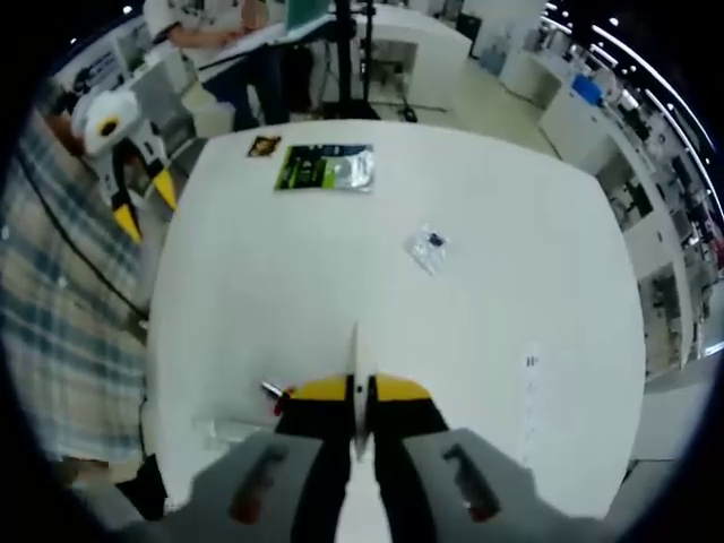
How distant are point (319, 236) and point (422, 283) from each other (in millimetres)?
152

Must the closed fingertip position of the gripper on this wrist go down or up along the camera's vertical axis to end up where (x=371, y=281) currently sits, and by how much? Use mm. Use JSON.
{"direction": "up", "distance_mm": 41}

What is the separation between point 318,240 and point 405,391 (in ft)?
0.860

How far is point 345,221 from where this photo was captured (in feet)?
1.087

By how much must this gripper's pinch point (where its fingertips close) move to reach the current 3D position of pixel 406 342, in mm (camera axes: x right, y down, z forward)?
(42, 33, 148)

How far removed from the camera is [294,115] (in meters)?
1.415

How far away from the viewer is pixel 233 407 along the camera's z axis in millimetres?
232

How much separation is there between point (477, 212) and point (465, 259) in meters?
0.097

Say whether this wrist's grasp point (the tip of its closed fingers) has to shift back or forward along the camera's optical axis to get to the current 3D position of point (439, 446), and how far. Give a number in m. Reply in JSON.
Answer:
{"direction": "back", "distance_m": 0.079}

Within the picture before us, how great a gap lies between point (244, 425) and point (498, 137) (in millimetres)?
2260

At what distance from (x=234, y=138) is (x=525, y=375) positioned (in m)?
0.686

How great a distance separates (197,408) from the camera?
8.79 inches

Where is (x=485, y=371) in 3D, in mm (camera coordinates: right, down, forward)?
(163, 135, 262)

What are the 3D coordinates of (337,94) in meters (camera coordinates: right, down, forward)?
(-0.181, -1.282, 1.379)

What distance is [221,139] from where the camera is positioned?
39.9 centimetres

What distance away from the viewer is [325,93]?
1360 mm

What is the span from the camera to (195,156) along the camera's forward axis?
2.774 ft

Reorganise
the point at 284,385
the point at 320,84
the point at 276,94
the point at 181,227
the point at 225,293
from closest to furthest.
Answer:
the point at 284,385, the point at 225,293, the point at 181,227, the point at 276,94, the point at 320,84

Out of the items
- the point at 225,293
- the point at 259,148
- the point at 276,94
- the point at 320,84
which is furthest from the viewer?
the point at 320,84

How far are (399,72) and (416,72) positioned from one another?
23.6cm

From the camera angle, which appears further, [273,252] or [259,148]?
[259,148]

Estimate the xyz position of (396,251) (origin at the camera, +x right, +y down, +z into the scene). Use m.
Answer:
(0.046, -0.024, 0.318)

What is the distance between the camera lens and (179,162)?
0.832 meters

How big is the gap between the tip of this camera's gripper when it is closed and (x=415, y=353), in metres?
0.159

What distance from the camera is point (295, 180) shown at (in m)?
0.353

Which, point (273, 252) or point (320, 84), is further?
point (320, 84)

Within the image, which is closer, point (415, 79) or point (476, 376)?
point (476, 376)
